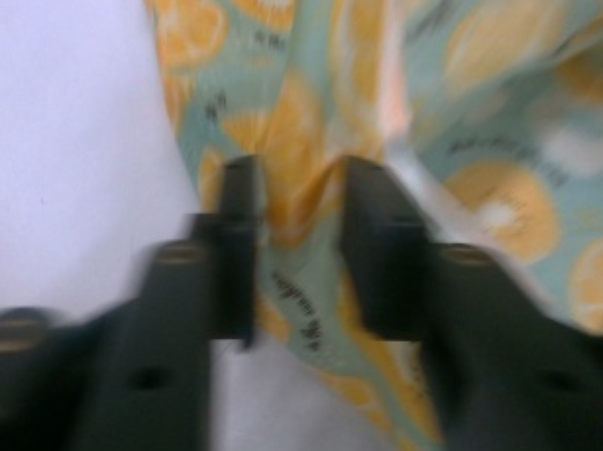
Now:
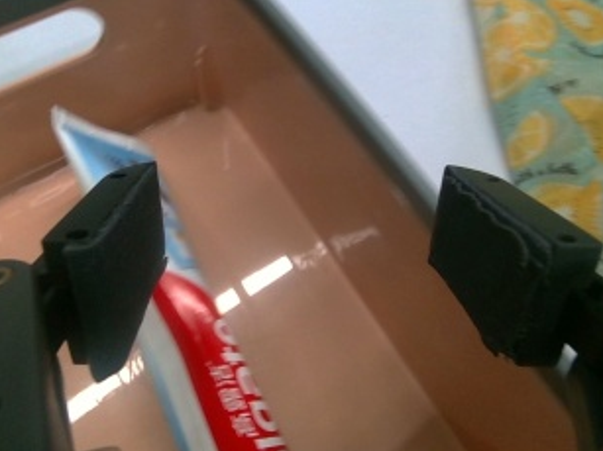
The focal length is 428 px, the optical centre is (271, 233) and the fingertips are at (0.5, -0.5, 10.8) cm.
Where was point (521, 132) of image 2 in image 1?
[203, 177]
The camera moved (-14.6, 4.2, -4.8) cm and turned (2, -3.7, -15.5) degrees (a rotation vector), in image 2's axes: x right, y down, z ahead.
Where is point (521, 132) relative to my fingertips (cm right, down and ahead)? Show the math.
In image 1: (203, 177)
Lens distortion: small
With the camera's turn undone = (203, 177) rotated by (-2, 3.7, 15.5) degrees = (246, 180)
Disparity in x = 246 - 521 = -275 px
Pixels from centre = 246 - 271 = -25 px
Depth = (focal length * move right - pixels from centre * move ahead) / disparity = (428 * (-14.6) - (-25) * (-4.8)) / (-275) = (-6248.8 - 120) / (-275) = -6368.8 / (-275) = 23.2 cm
Right of the camera ~ 13.7 cm
Down from the camera ~ -5.6 cm
From the fingertips = (right, down, depth) - fingertips = (13.7, -5.6, 23.2) - (0.5, -0.5, 10.8) = (13.2, -5.1, 12.4) cm
Between the fingers? no
